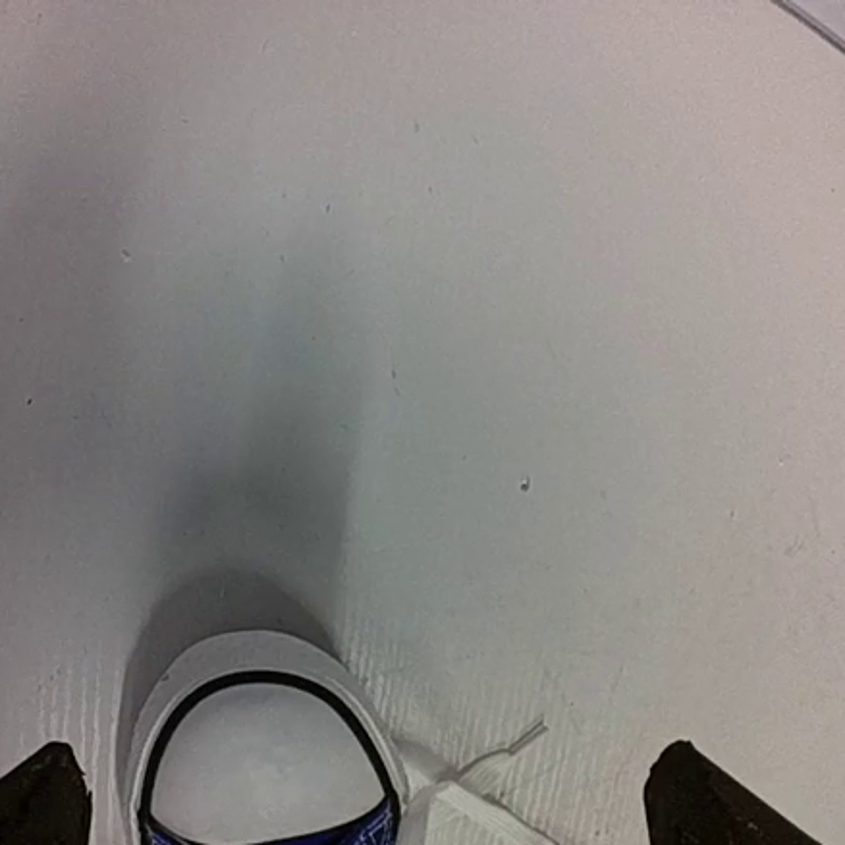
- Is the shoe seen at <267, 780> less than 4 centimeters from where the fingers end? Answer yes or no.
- No.
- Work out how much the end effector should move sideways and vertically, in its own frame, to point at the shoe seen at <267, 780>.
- 2.9 centimeters to the left, 6.3 centimeters down.
